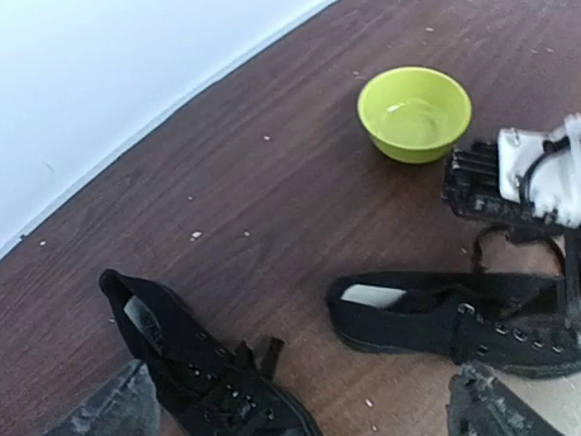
The shoe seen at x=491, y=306 would linger in the frame longest under a pan in which direction, left or right? Answer: right
If the green bowl seen at x=412, y=109 is the target, which direction of camera turn would worsen the aim, right or left? Answer: left
If you were moving the shoe instead, would you move it right or left, as the camera sees it, to put it dead centre? Answer: left
